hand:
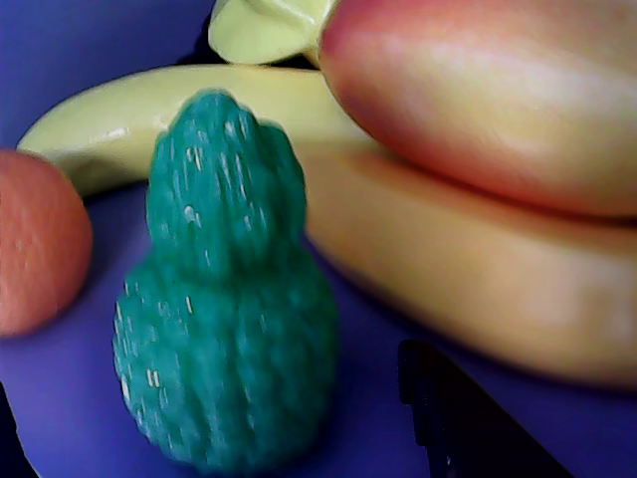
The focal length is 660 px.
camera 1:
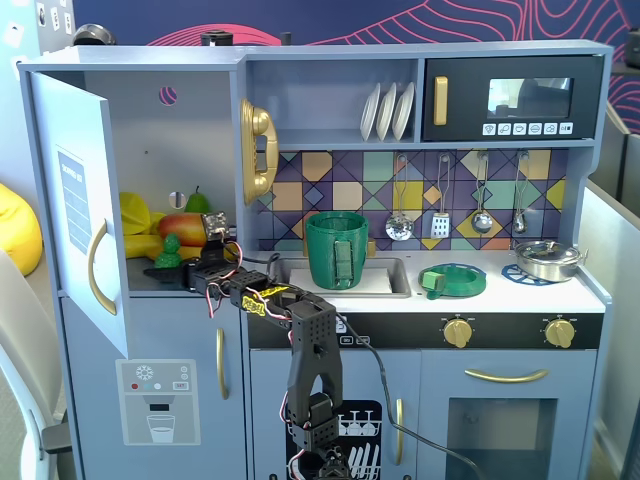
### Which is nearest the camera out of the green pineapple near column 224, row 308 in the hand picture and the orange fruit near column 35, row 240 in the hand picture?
the green pineapple

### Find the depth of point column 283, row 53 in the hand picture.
21.4 cm

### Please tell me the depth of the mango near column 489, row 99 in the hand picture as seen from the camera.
13.0 cm

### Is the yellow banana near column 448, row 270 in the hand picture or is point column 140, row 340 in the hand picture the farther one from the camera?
the yellow banana near column 448, row 270 in the hand picture

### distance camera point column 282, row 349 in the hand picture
10.7 cm

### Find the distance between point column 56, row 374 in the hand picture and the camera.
16.0 cm

